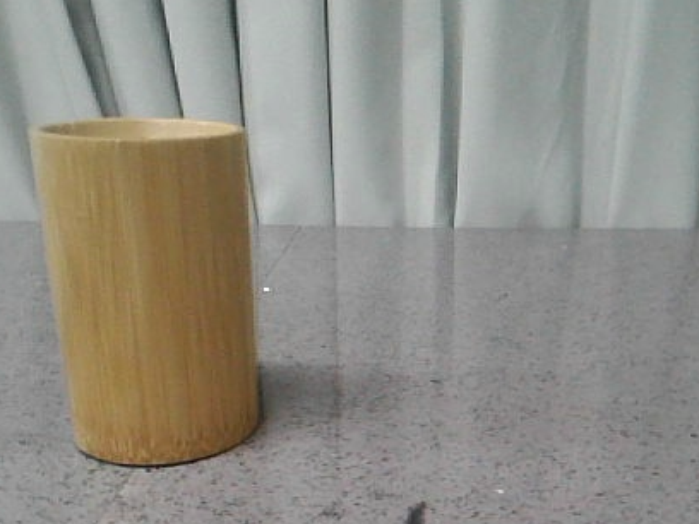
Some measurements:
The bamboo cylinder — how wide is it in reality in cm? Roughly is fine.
8
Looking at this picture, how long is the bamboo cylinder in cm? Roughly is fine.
15
